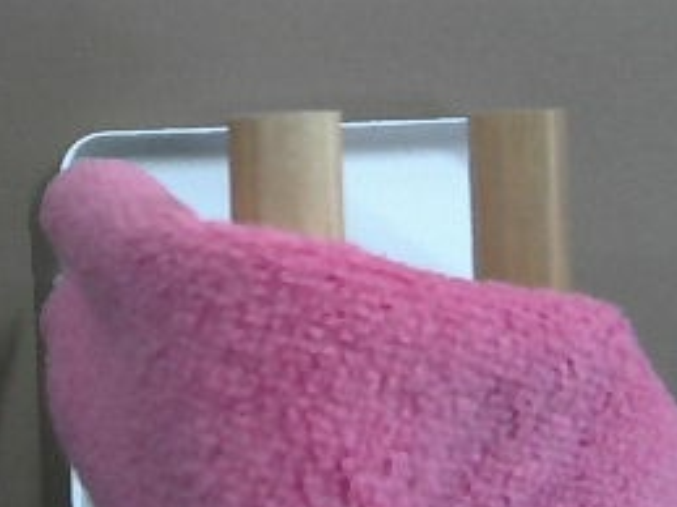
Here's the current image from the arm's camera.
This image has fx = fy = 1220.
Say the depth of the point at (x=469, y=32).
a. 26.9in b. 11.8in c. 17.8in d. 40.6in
b. 11.8in
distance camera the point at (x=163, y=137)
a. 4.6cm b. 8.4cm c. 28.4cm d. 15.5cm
c. 28.4cm
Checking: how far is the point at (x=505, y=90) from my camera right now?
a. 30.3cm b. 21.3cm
a. 30.3cm
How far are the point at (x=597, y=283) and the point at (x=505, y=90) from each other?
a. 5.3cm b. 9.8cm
a. 5.3cm
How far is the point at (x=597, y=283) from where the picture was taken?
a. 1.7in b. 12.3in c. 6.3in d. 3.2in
b. 12.3in
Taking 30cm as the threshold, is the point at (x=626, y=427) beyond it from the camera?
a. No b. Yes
a. No
